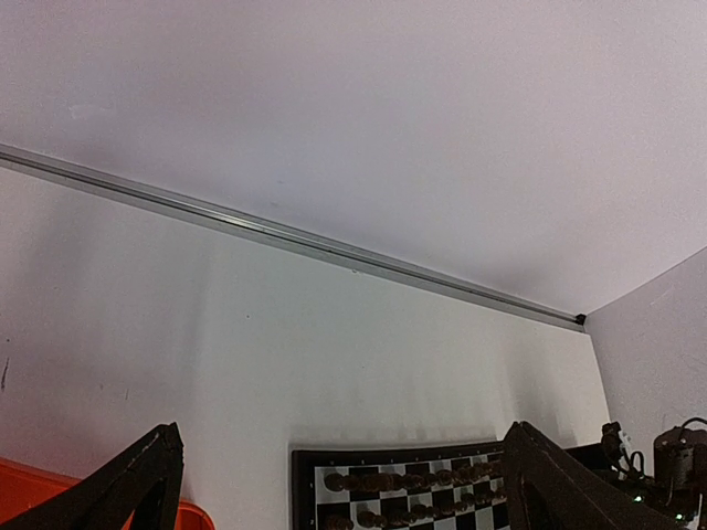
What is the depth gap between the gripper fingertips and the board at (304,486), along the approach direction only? It's 10.0 centimeters.
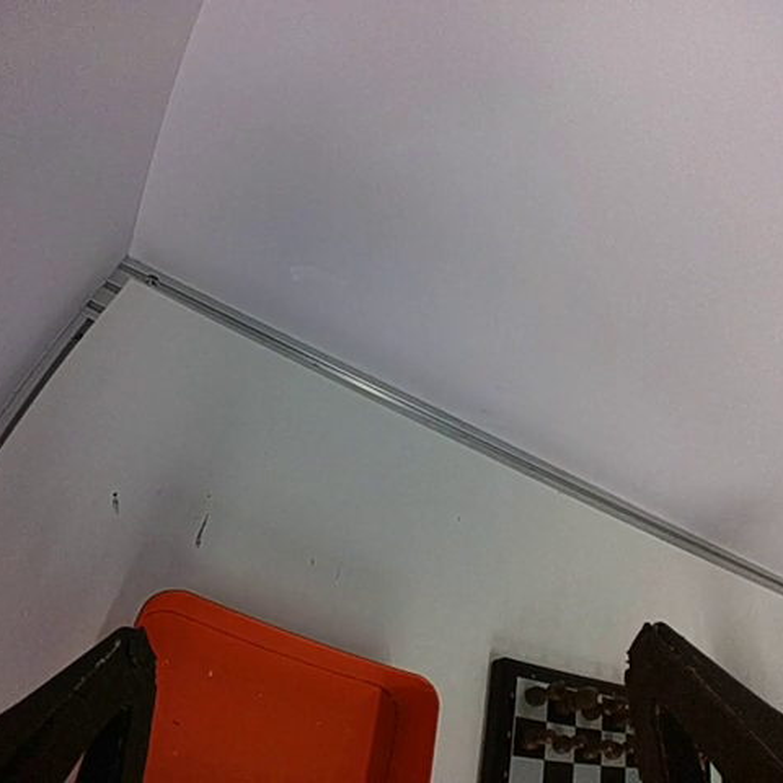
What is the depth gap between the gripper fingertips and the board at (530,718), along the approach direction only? It's 15.7 centimeters.
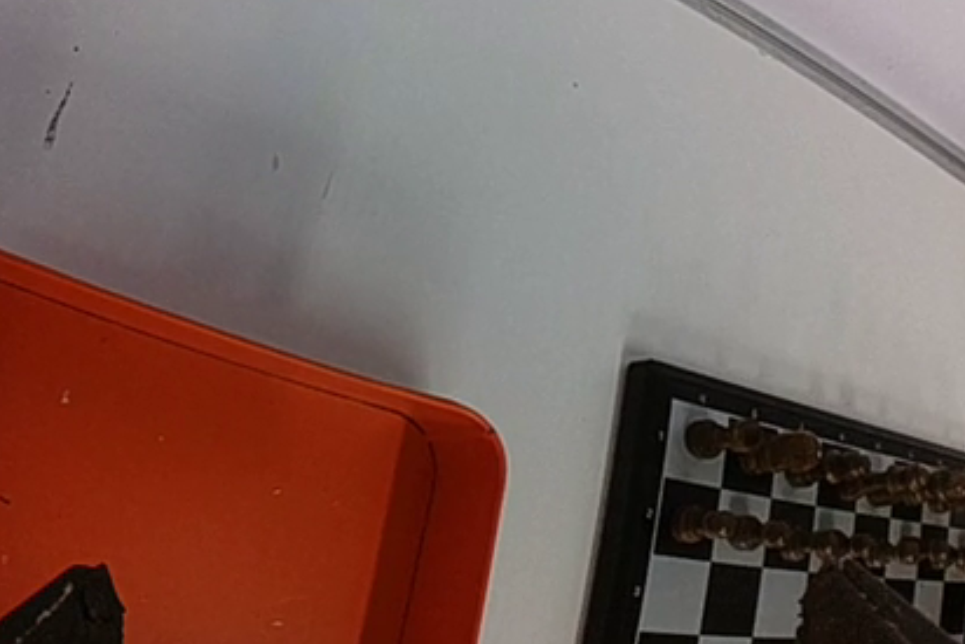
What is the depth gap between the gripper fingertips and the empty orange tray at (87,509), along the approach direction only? It's 9.9 centimeters.
